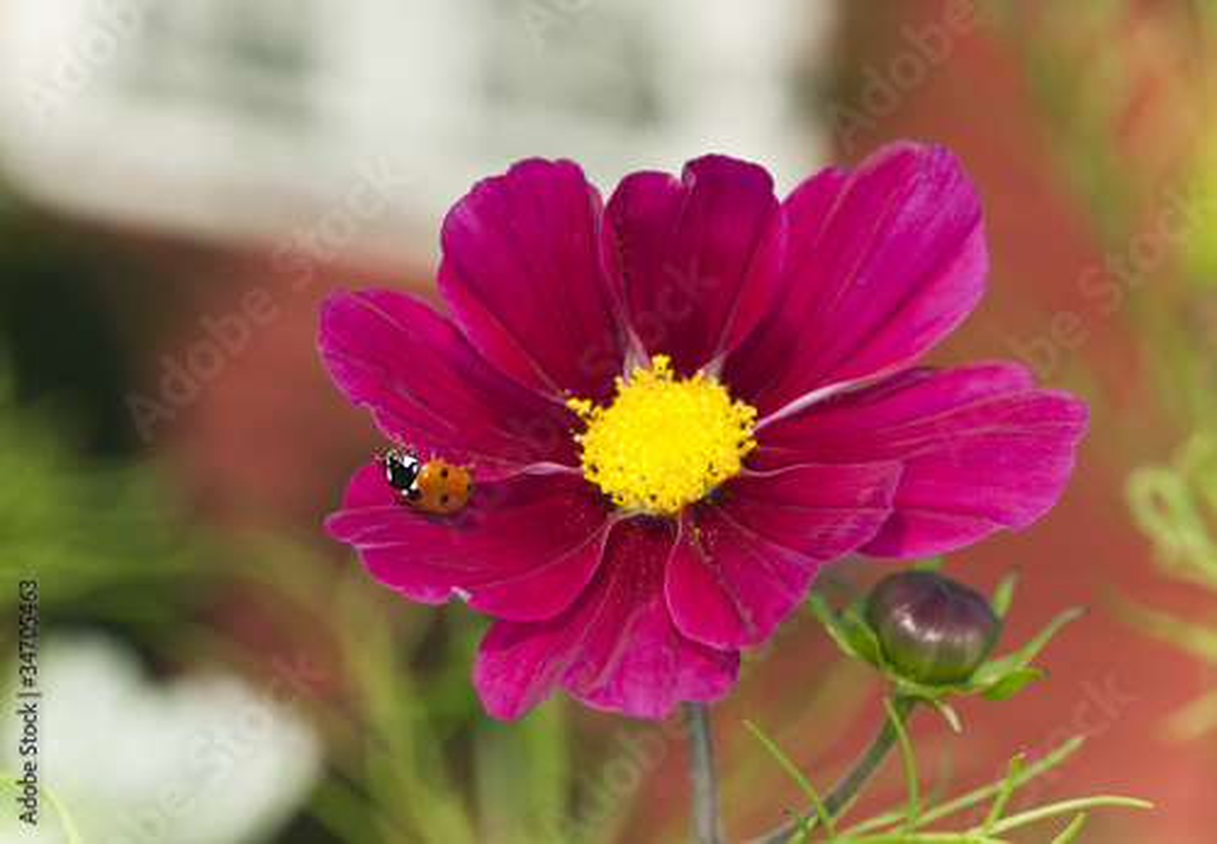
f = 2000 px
Q: How far is the magenta cosmos flower at (685,414) from where the picture was taken? Reply in plain English.
A: Looks like 6.9 in.
Q: From the camera, how far is the flower bud at (931,626)? Reply in plain English.
A: That's 6.2 in.
Q: I want to know how far the pink flower petal at (943,451) is from the camera. Reply in plain English.
A: Its depth is about 6.2 in.
Q: Please determine how far apart the pink flower petal at (943,451) and the ladybug red shell at (427,482) are. Reply in plain English.
A: About 1.6 in.
